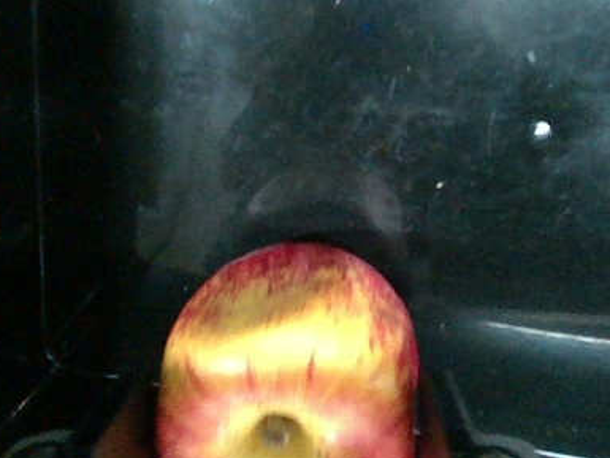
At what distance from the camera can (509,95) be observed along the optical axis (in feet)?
0.546

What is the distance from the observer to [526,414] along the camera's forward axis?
20.5 centimetres

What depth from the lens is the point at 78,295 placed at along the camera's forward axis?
0.705ft

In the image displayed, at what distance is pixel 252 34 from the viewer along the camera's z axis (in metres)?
0.170

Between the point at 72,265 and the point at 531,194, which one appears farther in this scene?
the point at 72,265

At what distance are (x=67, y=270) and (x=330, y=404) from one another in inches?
4.63

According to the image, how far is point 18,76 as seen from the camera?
0.179m

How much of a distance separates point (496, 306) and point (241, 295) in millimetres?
86

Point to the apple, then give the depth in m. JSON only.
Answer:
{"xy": [289, 417], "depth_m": 0.139}

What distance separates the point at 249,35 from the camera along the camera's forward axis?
0.560ft

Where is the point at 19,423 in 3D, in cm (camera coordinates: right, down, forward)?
(-9.1, 6.2, 20.2)

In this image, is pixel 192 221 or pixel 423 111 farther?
pixel 192 221

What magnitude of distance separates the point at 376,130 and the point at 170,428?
0.095m

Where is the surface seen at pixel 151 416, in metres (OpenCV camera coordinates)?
(-0.038, 0.046, 0.158)

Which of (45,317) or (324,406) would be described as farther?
(45,317)

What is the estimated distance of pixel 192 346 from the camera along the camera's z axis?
142mm

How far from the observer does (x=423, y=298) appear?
0.639 feet
